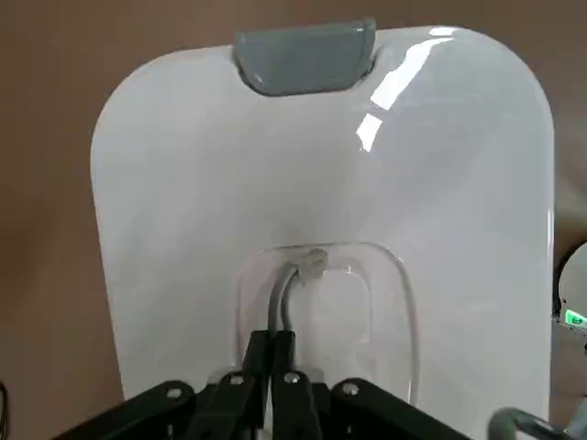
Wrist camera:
Edge to edge, how wide is the grey clip? I need it in centimetres. No need to be exact. Leave out the unit.
3

Before I go further, how long is the grey clip? I need it in centimetres. No need to be exact. Leave out the unit.
6

Tell me how far into the scene the grey clip sits, measured from the camera. I need it in centimetres. No need to be exact. Leave out the unit.
15

